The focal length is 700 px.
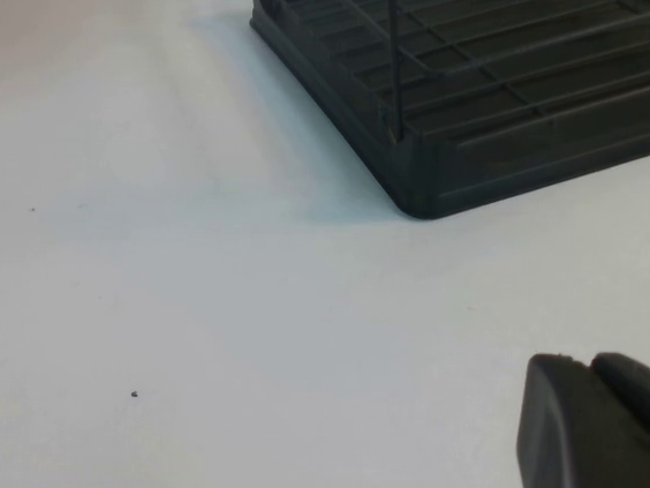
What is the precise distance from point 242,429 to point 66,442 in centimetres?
7.0

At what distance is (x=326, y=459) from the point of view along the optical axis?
0.859 feet

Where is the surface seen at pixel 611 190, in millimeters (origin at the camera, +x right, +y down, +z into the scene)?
(143, -26, 354)

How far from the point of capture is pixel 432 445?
0.260m

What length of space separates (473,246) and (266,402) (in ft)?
0.421

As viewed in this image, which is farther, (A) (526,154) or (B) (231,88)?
(B) (231,88)

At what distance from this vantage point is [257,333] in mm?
316

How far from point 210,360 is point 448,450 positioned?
4.33 inches

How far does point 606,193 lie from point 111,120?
32.0cm

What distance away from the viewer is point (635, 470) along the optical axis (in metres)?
0.078

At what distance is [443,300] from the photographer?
0.317 meters

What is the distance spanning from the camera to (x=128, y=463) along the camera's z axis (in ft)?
0.880

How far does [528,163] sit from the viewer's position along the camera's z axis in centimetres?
36.1

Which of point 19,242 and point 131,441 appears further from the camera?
point 19,242

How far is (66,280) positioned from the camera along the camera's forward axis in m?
0.356

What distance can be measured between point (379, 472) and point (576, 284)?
12.5cm

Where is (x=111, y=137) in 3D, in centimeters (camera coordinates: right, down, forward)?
(-14.1, -7.0, 46.5)

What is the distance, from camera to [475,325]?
0.302 m

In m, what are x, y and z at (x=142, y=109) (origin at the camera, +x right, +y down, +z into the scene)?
(-0.128, -0.094, 0.493)

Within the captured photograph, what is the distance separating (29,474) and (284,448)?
3.85 inches

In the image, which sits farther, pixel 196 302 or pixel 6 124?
pixel 6 124
